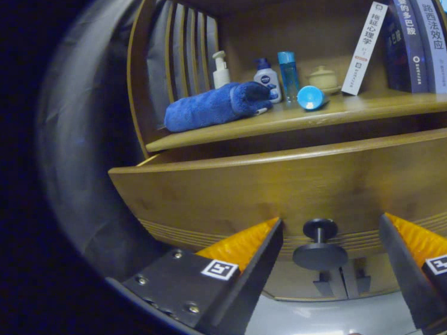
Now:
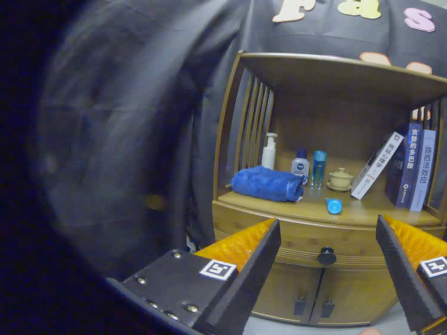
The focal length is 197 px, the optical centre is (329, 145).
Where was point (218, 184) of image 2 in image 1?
[145, 124]
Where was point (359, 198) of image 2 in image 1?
[354, 93]
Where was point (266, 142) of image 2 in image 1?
[214, 66]
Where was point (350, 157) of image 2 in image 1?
[329, 55]
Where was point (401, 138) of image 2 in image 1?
[385, 7]
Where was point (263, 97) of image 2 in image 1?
[197, 23]
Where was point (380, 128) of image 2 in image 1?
[355, 14]
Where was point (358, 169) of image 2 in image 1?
[345, 64]
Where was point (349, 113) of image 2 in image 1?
[311, 9]
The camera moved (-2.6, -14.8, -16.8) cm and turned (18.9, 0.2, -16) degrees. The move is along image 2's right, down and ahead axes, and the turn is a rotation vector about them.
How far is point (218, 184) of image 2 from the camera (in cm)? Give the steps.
Match in image 1: (145, 124)
Lens distortion: too large to triangulate
Estimated depth ≈ 38.1 cm
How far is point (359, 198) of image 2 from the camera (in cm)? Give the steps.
Match in image 1: (354, 93)
Lens distortion: too large to triangulate
Estimated depth ≈ 55.2 cm
